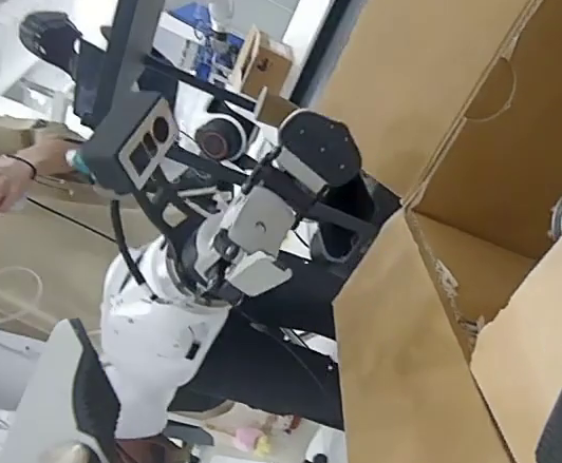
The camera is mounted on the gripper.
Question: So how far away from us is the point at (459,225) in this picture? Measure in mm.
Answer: 419 mm

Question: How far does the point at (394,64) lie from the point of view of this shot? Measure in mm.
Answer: 442 mm

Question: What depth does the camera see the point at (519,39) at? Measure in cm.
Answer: 34 cm

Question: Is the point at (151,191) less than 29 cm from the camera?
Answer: no

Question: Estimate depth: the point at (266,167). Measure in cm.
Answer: 37 cm

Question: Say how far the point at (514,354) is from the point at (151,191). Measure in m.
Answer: 0.28 m

